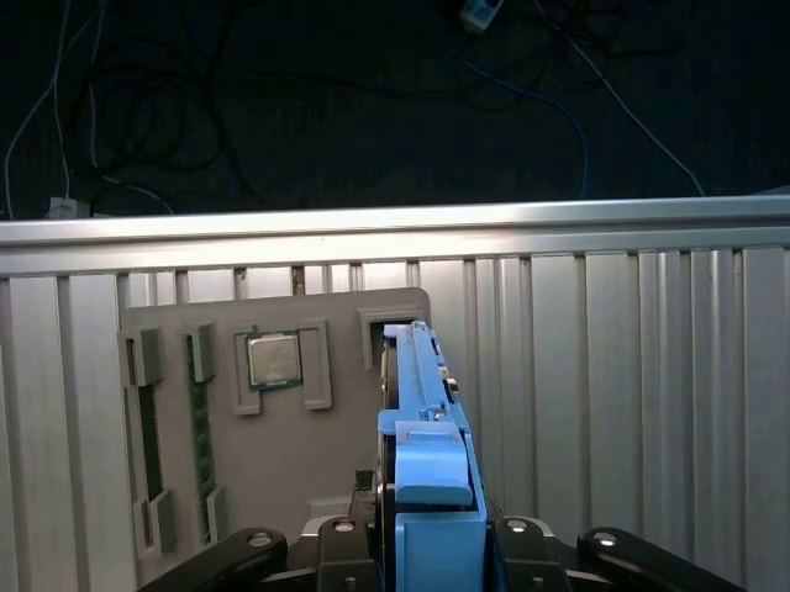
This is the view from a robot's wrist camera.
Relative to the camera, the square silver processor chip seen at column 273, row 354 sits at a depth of 32.7 cm.
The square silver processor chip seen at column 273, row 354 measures 3.3 cm across.
